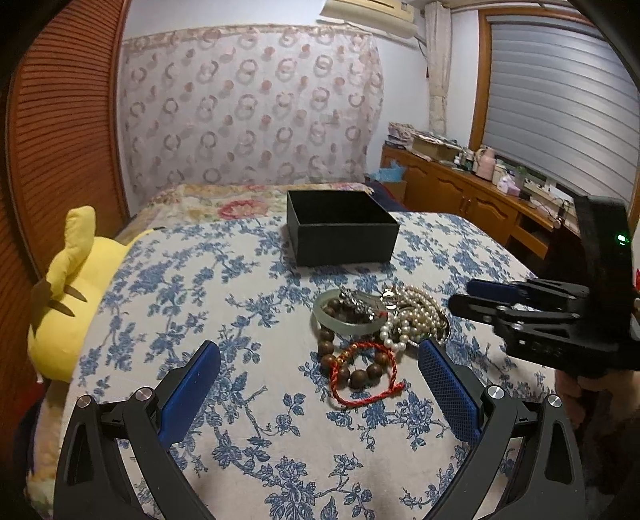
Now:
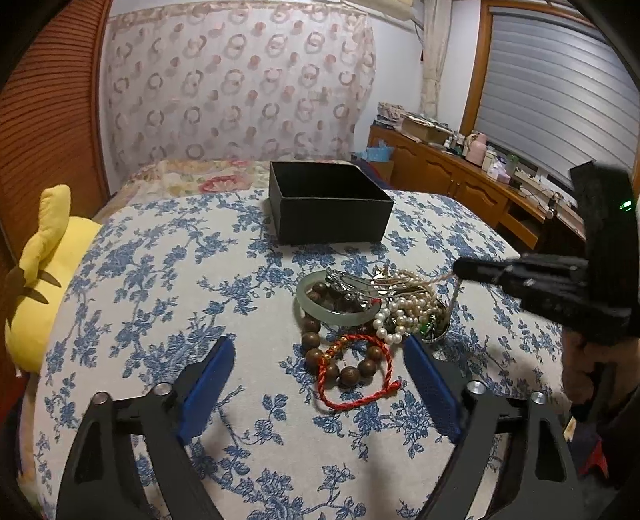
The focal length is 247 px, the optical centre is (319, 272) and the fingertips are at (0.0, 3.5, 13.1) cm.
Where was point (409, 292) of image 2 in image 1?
[414, 306]
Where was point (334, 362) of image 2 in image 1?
[346, 366]
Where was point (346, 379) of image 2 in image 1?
[356, 380]
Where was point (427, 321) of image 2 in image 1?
[430, 331]
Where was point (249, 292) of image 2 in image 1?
[271, 308]
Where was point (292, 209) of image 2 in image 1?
[308, 234]
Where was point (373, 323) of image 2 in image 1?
[380, 335]
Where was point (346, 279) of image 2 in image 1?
[358, 296]
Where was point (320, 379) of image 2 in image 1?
[333, 379]
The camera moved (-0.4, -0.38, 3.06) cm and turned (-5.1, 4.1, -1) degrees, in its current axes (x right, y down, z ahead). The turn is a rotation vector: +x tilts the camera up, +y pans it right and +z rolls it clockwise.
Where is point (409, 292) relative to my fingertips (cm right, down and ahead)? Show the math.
In image 1: (414, 306)
Lens distortion: too large to triangulate
Estimated depth ≈ 21.7 cm
Right of the camera ≈ 8.2 cm
Down from the camera ≈ 1.9 cm
From the fingertips = (right, down, depth) − fingertips = (8.2, 1.9, 21.7) − (0.0, 3.5, 13.1) = (8.2, -1.6, 8.6) cm
Would closing now pinch that exact spot? no
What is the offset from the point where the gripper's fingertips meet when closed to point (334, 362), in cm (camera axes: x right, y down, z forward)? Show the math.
In image 1: (346, 366)
Lens distortion: too large to triangulate
Estimated depth ≈ 17.1 cm
Right of the camera ≈ 1.1 cm
Down from the camera ≈ 6.5 cm
From the fingertips = (right, down, depth) − fingertips = (1.1, 6.5, 17.1) − (0.0, 3.5, 13.1) = (1.1, 3.0, 4.0) cm
Would closing now pinch that exact spot? no
